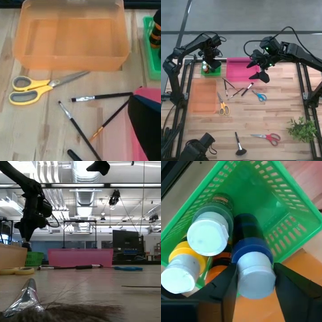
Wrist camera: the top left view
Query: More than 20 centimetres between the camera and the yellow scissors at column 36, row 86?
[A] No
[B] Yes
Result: [B]
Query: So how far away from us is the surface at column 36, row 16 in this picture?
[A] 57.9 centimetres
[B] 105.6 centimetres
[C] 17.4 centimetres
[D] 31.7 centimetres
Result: [A]
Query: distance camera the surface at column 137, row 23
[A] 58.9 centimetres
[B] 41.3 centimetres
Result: [A]
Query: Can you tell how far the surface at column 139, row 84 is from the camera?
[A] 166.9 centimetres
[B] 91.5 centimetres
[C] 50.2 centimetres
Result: [C]
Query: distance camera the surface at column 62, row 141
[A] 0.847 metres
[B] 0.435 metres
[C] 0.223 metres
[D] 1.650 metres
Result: [B]
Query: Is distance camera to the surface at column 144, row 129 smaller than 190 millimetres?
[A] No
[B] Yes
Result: [B]
